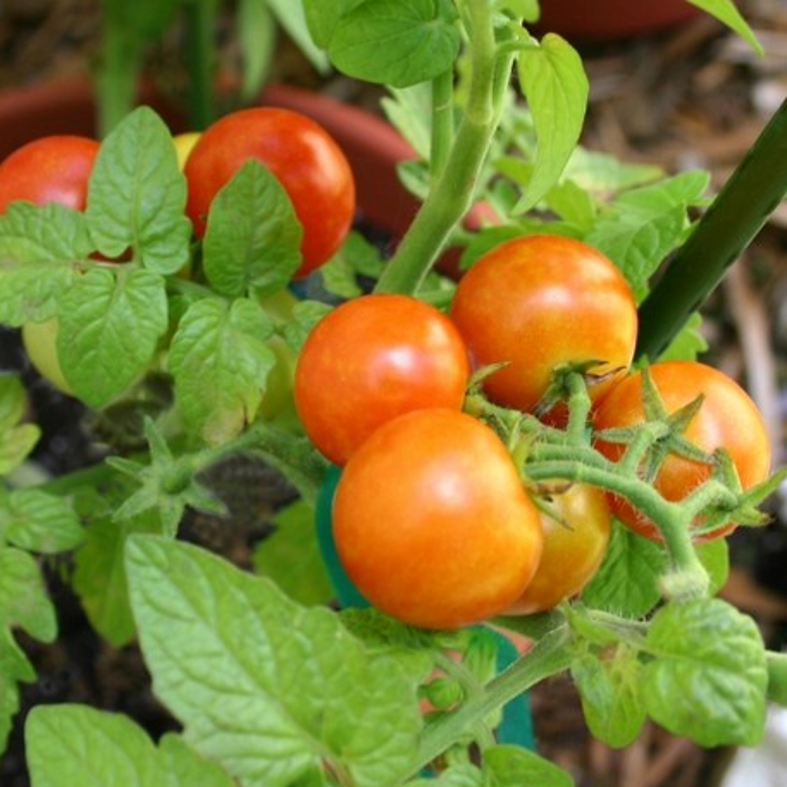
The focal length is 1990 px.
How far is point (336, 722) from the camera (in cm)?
37.9
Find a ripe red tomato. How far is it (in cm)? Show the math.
Position in the image: (436, 520)
Opposite edges: (391, 421), (479, 620)
Span in the image = sqrt((479 - 391)**2 + (620 - 421)**2) = 218 px
Real span ~ 4.2 cm
Depth = focal length * real span / span in the image = 1990 * 4.2 / 218 = 38.3 cm
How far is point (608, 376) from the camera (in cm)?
42.9
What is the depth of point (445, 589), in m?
0.390
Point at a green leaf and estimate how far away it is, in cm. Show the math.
Position in the image: (267, 674)
Opposite edges: (126, 567), (405, 767)
Span in the image = sqrt((405 - 126)**2 + (767 - 567)**2) = 343 px
Real span ~ 6.5 cm
Depth = focal length * real span / span in the image = 1990 * 6.5 / 343 = 37.7 cm
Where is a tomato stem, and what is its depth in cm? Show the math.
Position in the image: (641, 500)
Opposite edges: (539, 446), (710, 579)
Span in the image = sqrt((710 - 539)**2 + (579 - 446)**2) = 217 px
Real span ~ 4.1 cm
Depth = focal length * real span / span in the image = 1990 * 4.1 / 217 = 37.6 cm
